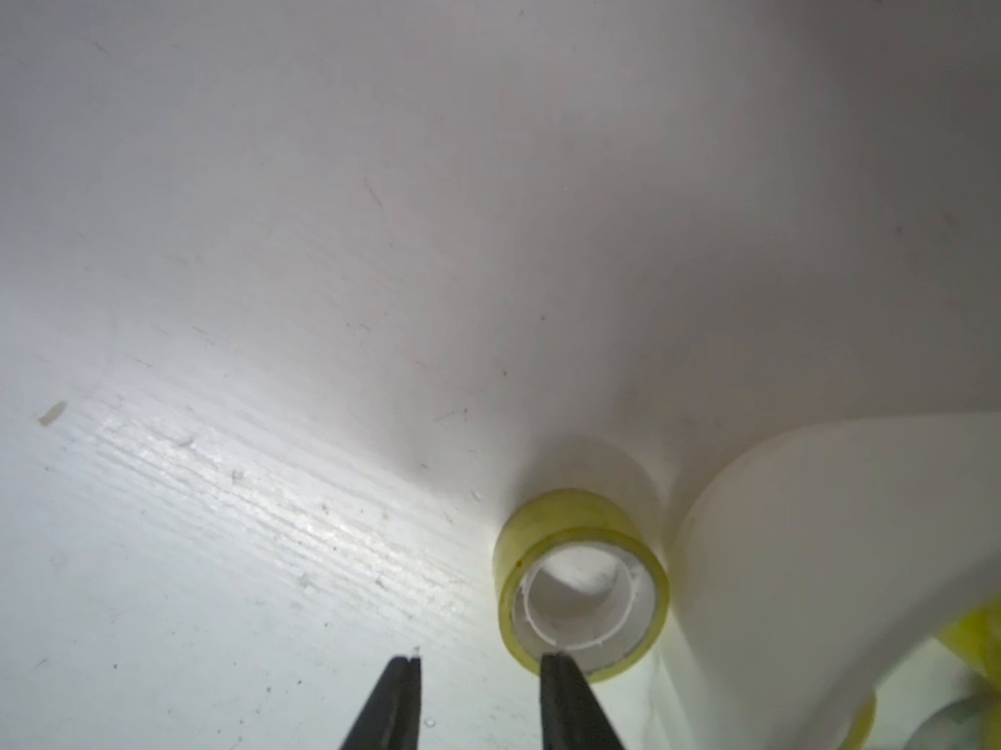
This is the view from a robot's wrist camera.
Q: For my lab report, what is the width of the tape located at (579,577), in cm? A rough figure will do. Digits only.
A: 4
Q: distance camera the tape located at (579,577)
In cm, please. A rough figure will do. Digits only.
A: 14
